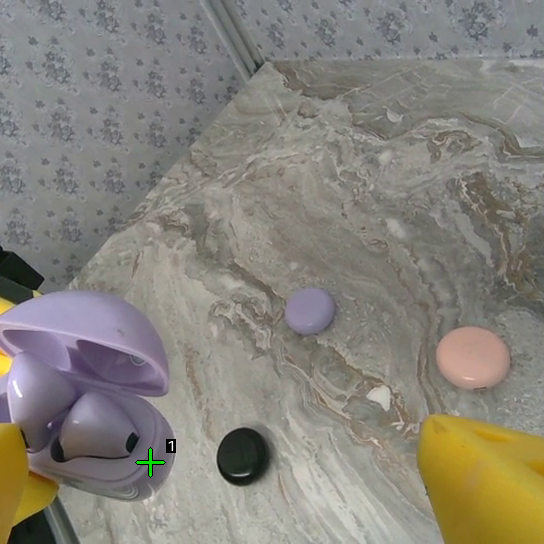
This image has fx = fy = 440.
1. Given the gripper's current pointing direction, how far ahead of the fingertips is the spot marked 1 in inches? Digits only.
0.3
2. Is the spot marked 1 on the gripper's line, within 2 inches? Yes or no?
yes
